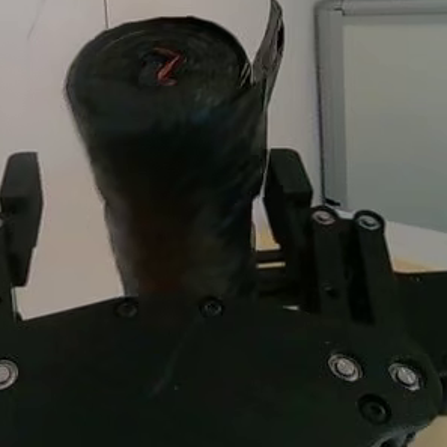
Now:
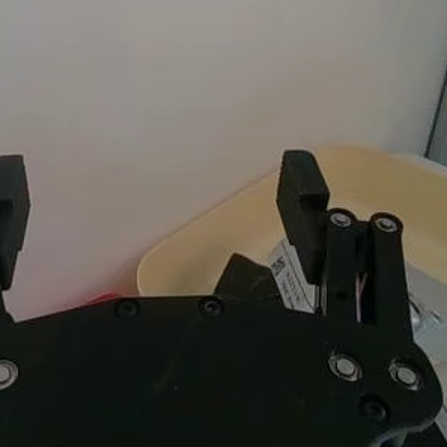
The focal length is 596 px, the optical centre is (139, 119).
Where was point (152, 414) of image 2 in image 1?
on the gripper
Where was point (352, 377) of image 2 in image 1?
on the gripper
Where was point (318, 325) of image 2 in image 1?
on the gripper
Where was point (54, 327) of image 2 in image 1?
on the gripper
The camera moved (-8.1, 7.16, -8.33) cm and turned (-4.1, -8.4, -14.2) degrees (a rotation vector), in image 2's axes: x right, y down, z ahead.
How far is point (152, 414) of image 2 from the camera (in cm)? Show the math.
Same point in image 1: it moves with the camera, so can't triangulate
Depth by eye: about 9.4 cm
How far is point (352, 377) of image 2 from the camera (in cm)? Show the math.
Same point in image 1: it moves with the camera, so can't triangulate
Depth by eye: about 9.9 cm
